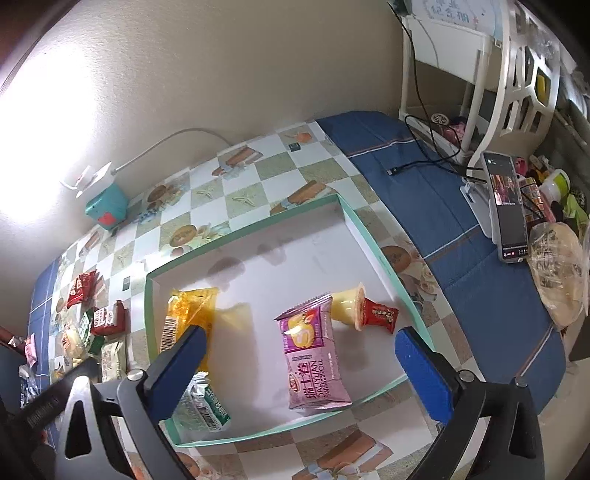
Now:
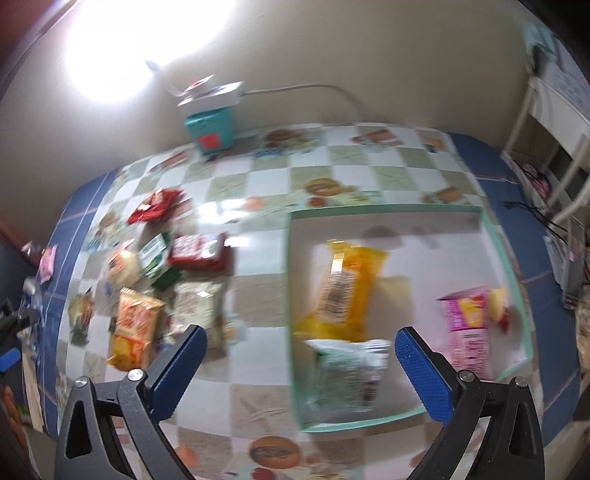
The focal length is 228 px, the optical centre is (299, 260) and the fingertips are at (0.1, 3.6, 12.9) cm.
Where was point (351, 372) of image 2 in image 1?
[183, 400]
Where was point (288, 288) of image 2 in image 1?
[147, 339]
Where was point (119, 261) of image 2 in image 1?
[67, 338]
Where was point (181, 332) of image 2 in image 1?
[107, 382]
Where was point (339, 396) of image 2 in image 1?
[187, 418]
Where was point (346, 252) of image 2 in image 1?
[171, 301]
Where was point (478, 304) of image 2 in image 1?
[309, 319]
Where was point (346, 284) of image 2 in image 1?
[173, 329]
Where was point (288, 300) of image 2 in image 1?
[148, 349]
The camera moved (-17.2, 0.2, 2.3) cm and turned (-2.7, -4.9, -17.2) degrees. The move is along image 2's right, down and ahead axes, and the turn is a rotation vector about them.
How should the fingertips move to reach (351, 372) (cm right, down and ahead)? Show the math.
Same point in image 1: (183, 400)
Lens distortion: too large to triangulate
Depth by eye ≈ 16.0 cm
Right of the camera ≈ 4.2 cm
Down from the camera ≈ 8.8 cm
From the fingertips = (right, down, depth) - fingertips = (4.2, 8.8, 16.0) - (0.1, 3.6, 12.9) = (4.1, 5.2, 3.1) cm
Would closing now pinch that exact spot? no
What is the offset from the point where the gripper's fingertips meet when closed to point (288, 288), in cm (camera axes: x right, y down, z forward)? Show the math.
Same point in image 1: (147, 339)
Lens distortion: too large to triangulate
Depth by eye ≈ 22.1 cm
Right of the camera = (x - centre x) * depth / focal length = (288 - 299) * 22.1 / 228 = -1.1 cm
Down from the camera = (y - centre y) * depth / focal length = (288 - 260) * 22.1 / 228 = 2.7 cm
From the fingertips = (right, down, depth) - fingertips = (-1.1, 2.7, 22.1) - (0.1, 3.6, 12.9) = (-1.2, -0.9, 9.2) cm
Would closing now pinch that exact spot? no
